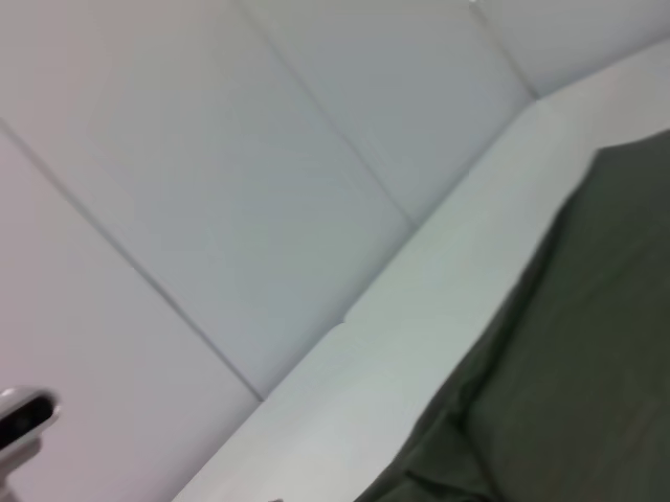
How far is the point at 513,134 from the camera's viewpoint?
1.117 m

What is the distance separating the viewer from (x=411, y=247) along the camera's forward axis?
1003 mm

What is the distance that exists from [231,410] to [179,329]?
0.444 feet

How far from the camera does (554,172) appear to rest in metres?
0.841

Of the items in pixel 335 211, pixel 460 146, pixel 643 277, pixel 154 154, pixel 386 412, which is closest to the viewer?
pixel 643 277

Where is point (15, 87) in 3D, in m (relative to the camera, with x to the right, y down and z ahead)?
(-0.401, -0.205, 0.788)

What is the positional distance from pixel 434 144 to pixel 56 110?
0.604 meters

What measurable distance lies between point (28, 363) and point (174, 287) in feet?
0.643

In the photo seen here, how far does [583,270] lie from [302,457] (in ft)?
1.118

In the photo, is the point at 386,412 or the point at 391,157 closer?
the point at 386,412

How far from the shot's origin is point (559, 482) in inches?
15.53

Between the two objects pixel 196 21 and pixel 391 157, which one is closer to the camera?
pixel 196 21

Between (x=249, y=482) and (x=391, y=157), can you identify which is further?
(x=391, y=157)

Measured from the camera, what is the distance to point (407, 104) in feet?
3.566

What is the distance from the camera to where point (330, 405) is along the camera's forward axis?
72.8 cm

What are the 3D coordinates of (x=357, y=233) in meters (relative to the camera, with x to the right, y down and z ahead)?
(0.027, -0.032, 1.016)

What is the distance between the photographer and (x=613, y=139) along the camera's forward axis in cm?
79.1

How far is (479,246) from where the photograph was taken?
810mm

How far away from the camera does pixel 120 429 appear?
81.5 cm

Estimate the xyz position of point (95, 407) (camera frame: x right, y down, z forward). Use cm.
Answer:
(-30.7, 19.3, 80.2)

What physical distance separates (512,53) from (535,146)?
0.275m

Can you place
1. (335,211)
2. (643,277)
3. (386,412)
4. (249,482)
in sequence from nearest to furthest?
1. (643,277)
2. (386,412)
3. (249,482)
4. (335,211)

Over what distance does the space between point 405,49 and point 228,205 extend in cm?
42.9
